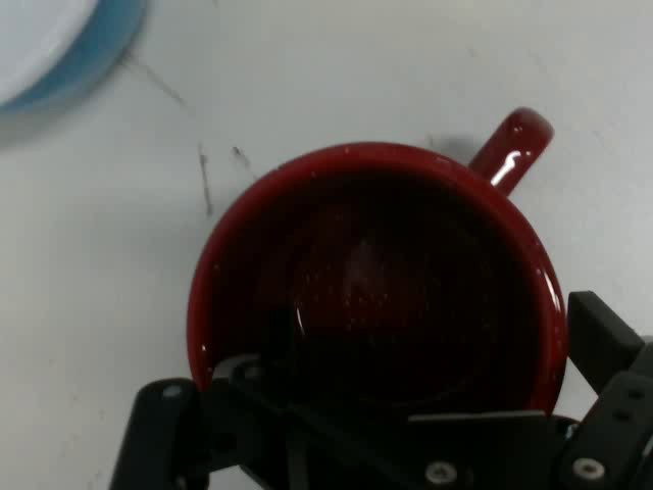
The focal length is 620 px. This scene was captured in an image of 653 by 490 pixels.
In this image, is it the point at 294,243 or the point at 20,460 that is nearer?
the point at 294,243

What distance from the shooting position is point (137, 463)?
105 mm

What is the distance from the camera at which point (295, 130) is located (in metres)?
0.25

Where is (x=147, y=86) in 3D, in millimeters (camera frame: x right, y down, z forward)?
(-75, -66, 260)

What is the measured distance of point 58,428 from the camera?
0.27 metres

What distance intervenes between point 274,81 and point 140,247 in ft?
0.29

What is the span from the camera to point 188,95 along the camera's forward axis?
25.7 centimetres

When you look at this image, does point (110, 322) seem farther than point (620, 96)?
Yes

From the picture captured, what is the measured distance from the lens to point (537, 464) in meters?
0.10

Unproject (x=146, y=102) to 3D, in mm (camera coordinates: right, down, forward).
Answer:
(-76, -59, 260)

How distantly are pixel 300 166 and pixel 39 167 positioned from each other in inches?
6.45

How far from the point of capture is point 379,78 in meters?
0.24

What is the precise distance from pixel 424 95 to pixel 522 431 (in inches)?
6.26

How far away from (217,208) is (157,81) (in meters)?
0.06

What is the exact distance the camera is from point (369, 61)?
0.798 ft

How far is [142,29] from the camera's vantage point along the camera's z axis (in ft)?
0.85

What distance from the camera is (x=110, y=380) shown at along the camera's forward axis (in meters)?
0.26

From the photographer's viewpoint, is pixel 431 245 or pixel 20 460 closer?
pixel 431 245

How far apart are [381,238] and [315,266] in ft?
0.09

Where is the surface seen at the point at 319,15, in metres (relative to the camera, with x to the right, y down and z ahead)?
(-0.003, -0.091, 0.248)

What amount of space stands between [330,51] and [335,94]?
0.02 meters
